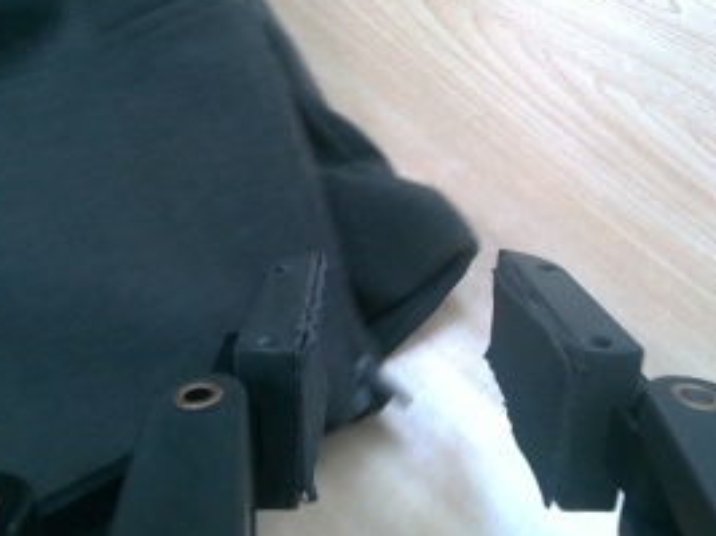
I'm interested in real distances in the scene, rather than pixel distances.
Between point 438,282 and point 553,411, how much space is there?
8.3 cm

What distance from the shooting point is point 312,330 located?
79mm

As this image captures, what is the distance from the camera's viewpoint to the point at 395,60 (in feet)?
0.694

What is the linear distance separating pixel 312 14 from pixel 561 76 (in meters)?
0.098

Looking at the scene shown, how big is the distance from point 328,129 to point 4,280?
10.2 centimetres

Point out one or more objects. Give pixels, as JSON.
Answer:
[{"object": "cloth", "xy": [36, 213]}]

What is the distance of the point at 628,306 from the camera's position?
0.158 metres

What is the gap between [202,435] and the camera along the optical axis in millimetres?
62

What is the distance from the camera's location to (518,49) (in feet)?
0.688

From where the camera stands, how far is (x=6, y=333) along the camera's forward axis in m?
0.144

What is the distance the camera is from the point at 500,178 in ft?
0.597

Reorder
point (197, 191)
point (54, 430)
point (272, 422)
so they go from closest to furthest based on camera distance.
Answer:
point (272, 422)
point (54, 430)
point (197, 191)

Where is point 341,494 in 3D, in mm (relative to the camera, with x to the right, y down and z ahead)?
(-4, 54, 139)

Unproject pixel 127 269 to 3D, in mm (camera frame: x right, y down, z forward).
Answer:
(-61, 0, 154)

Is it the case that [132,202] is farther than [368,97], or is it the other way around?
[368,97]

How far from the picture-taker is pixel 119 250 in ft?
0.519

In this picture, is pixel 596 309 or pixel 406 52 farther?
pixel 406 52

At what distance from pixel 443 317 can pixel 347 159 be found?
0.058 metres
